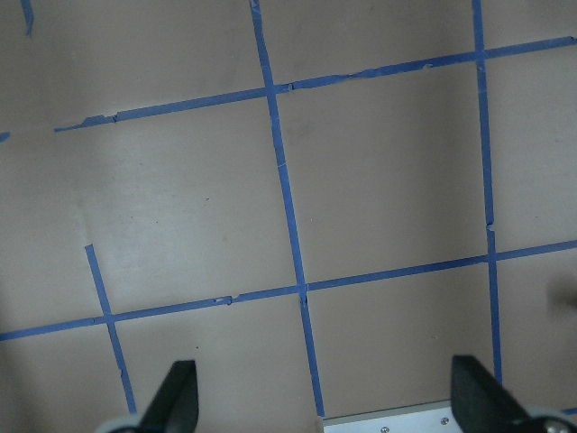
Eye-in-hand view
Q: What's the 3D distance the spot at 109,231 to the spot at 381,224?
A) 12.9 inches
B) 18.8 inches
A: A
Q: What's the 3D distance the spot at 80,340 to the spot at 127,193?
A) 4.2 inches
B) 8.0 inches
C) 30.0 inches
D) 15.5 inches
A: B
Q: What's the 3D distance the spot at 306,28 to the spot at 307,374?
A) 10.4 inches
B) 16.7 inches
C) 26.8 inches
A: B
